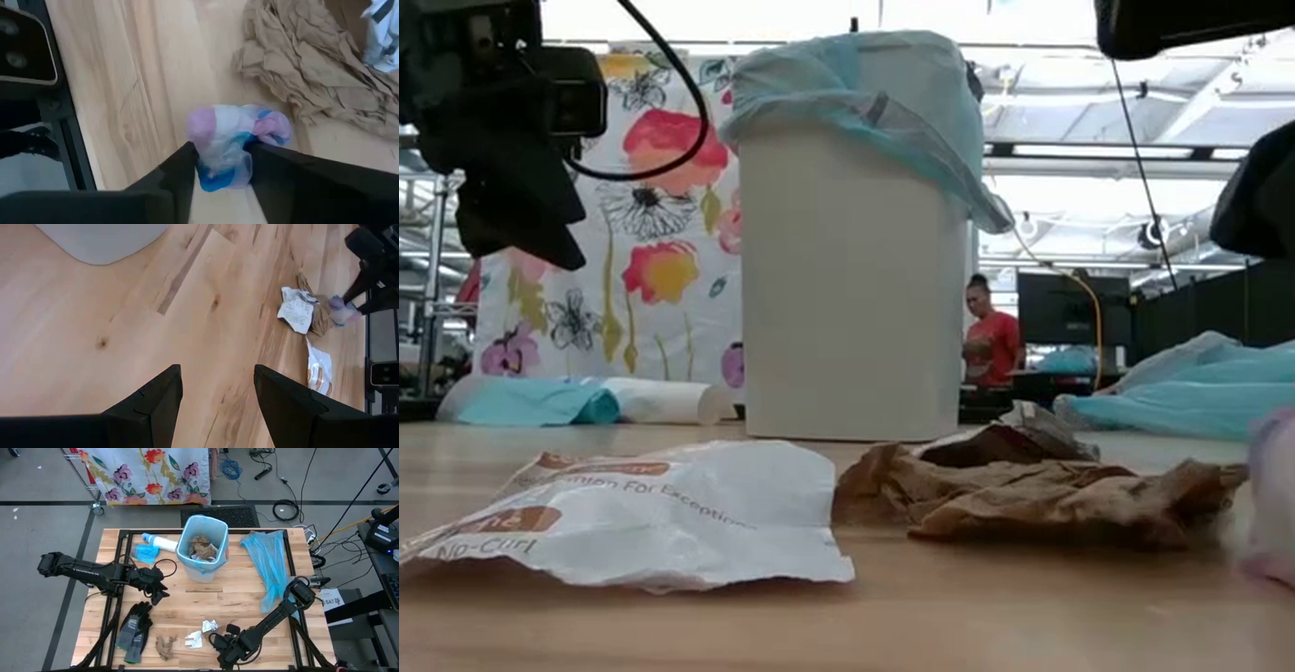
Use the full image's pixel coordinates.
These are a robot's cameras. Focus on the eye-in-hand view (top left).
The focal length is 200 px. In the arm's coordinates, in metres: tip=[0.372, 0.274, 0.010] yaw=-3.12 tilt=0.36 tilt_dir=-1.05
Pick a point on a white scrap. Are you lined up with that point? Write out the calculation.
White scrap: at (383, 28)
Spot straight below the gripper: (220, 147)
Error right in the picture ≈ 0.071 m
Error up in the picture ≈ 0.056 m
Picture right, in the arm's axes = (cos(yaw), sin(yaw)) = (cos(-3.12), sin(-3.12)) = (-1.000, -0.022)
Picture up, in the arm's axes = (-sin(yaw), cos(yaw)) = (0.022, -1.000)
Move = error right · picture right + error up · picture up = 0.071 · (-1.000, -0.022) + 0.056 · (0.022, -1.000) = (-0.070, -0.058) m
Target = tip + move = (0.372, 0.274) + (-0.070, -0.058) = (0.302, 0.216) m
Distance to move = √((-0.070)² + (-0.058)²) = 0.091 m
Lined up (within 0.02 m)? 0.091 ≥ 0.02, so no
